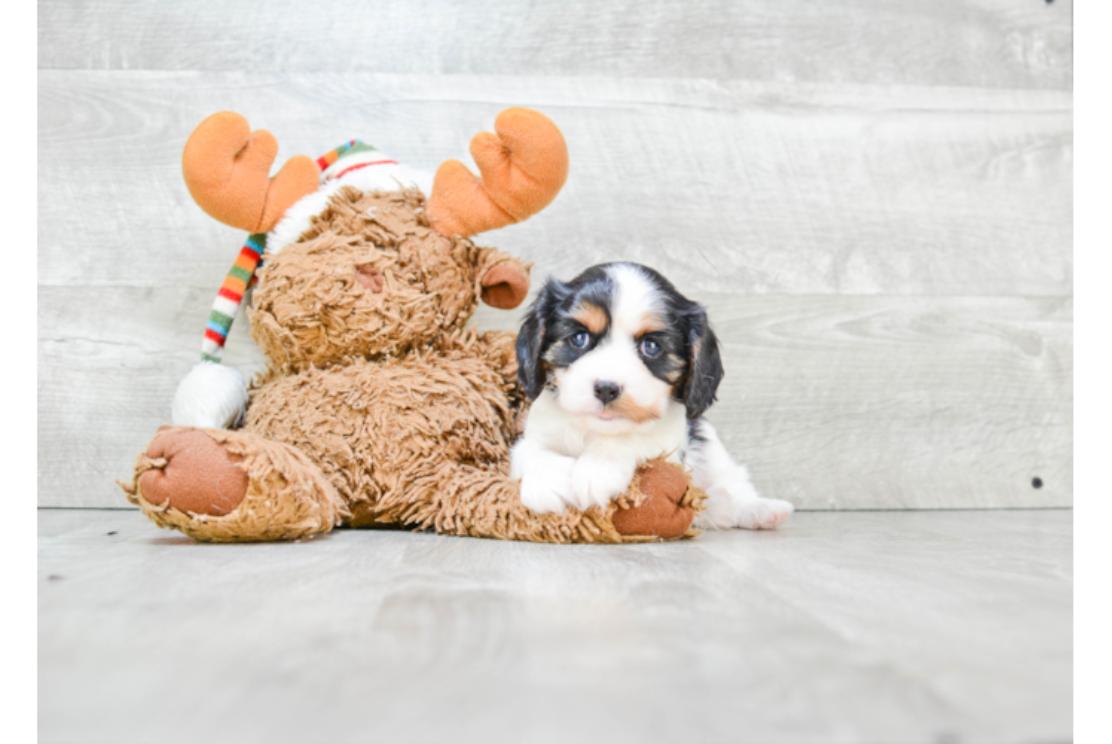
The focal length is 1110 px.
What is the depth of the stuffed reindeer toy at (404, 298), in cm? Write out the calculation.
Opposite edges: (119, 484), (693, 487)
True size ~ 38.8 cm
Size in the image = sqrt((693 - 119)**2 + (487 - 484)**2) = 574 px
Depth = focal length * true size / size in the image = 1110 * 38.8 / 574 = 75.0 cm
